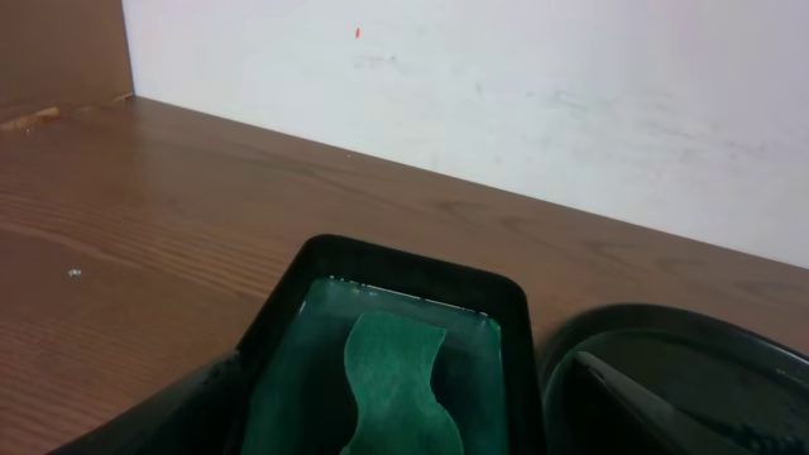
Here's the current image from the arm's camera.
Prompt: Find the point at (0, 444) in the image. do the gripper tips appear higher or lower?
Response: Higher.

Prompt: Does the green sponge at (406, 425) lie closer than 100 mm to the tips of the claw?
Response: Nope.

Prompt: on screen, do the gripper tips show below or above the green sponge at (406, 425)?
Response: Above.

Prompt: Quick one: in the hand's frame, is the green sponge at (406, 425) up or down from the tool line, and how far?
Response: 130 mm down.

